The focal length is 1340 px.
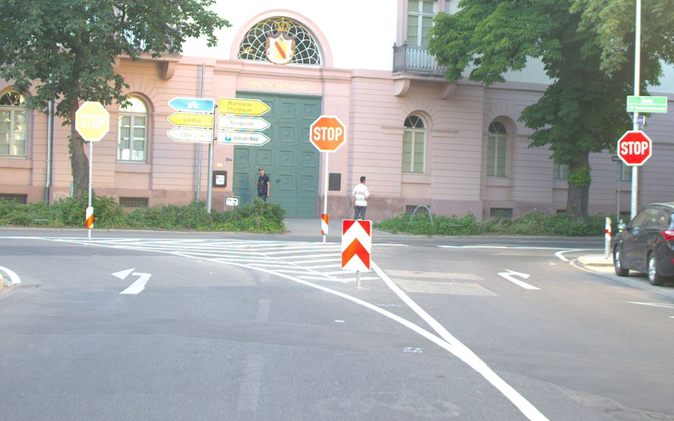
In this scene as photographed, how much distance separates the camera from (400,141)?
1962 inches

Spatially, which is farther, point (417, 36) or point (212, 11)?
point (417, 36)

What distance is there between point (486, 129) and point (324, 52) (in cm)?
687

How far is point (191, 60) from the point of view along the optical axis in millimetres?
46096

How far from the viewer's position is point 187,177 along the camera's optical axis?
153 feet

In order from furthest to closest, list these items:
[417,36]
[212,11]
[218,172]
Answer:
[417,36], [218,172], [212,11]

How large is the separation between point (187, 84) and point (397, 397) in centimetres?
3732

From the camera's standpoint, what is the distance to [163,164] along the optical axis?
152ft

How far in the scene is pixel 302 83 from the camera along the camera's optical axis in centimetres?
4894

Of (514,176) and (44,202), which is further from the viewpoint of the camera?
(514,176)

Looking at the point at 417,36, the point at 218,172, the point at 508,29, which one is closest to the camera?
the point at 508,29

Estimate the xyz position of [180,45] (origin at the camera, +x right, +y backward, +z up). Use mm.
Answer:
(-5410, -46222, 5672)

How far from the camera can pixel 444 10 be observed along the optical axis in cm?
5069

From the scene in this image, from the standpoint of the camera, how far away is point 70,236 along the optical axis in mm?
31907

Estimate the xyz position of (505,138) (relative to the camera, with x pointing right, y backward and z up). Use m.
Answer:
(6.67, -52.91, 2.82)

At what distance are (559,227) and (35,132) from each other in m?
18.2

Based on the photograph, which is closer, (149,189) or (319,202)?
(149,189)

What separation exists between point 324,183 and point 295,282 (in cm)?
2868

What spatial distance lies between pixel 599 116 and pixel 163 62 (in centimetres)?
1512

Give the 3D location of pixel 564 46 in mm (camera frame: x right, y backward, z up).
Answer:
(7340, -43265, 5270)

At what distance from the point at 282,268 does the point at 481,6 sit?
82.6 ft

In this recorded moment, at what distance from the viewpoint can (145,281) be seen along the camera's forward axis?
20.8 m

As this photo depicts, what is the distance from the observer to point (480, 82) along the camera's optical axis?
51.1 meters
